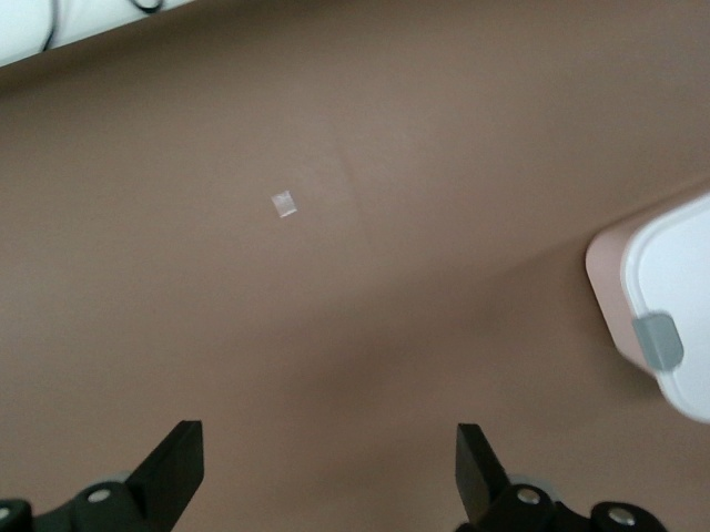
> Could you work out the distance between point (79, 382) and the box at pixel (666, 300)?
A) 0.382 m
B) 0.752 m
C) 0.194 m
B
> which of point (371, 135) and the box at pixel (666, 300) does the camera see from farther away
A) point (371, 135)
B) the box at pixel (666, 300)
A
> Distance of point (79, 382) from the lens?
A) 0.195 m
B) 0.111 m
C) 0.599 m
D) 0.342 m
C
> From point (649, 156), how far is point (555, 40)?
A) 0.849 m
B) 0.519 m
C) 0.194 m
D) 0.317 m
C
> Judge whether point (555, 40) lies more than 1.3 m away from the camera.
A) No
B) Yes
A
